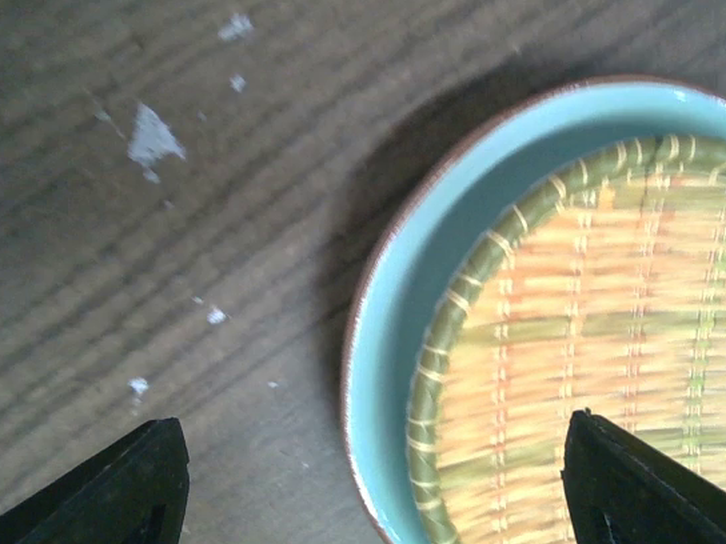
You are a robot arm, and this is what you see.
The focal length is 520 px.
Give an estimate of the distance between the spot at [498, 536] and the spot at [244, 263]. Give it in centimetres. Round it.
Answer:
around 13 cm
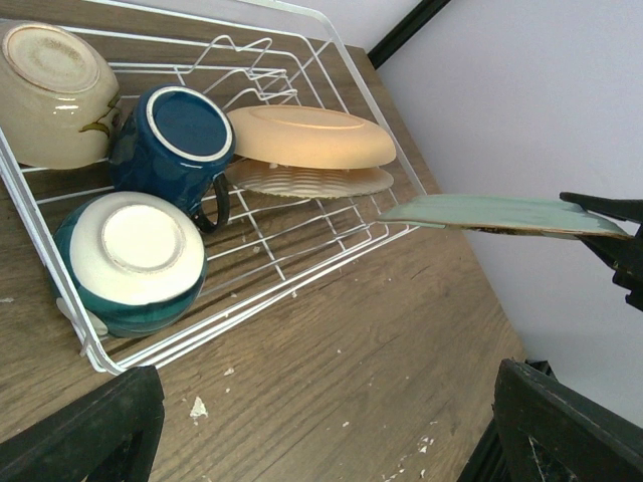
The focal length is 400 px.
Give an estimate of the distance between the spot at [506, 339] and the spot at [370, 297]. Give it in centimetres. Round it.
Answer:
around 36 cm
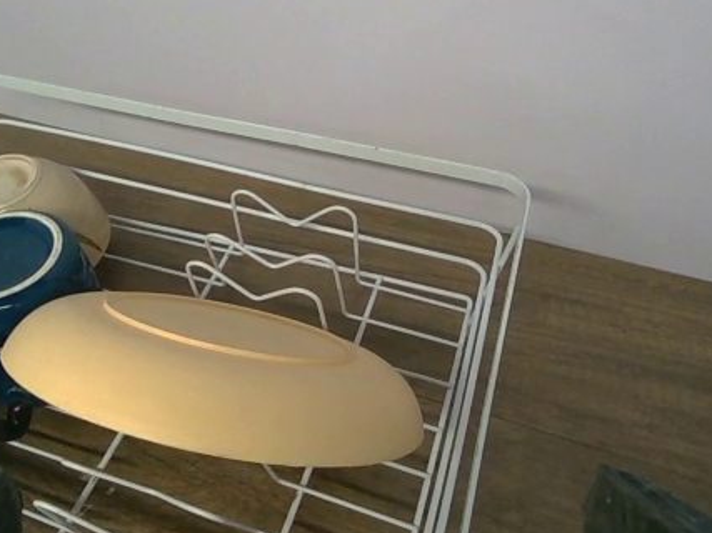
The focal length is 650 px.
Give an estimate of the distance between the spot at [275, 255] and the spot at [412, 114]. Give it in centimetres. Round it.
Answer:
around 14 cm
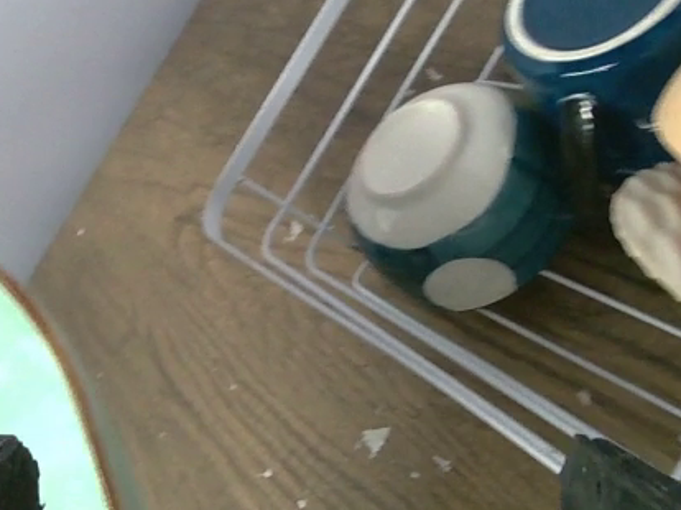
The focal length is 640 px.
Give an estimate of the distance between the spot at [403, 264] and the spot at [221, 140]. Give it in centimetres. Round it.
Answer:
around 31 cm
